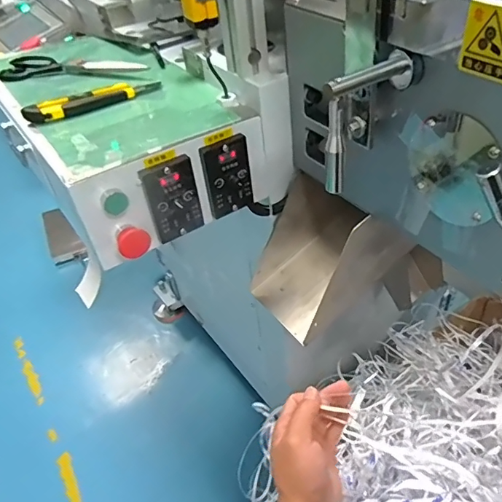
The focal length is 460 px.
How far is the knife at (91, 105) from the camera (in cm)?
62.1
